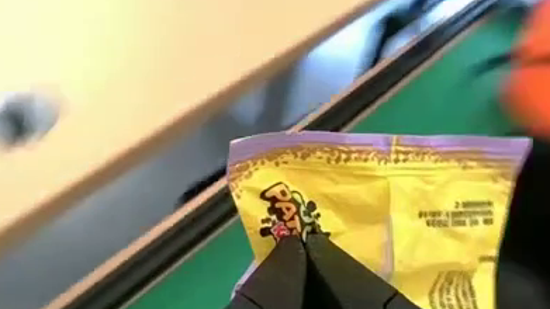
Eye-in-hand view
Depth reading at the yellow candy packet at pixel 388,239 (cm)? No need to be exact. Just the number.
13
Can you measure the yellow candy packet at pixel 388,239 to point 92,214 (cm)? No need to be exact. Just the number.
31
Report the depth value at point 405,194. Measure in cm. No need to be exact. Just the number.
13
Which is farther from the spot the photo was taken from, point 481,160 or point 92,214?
point 92,214
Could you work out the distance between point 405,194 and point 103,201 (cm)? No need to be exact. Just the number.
32
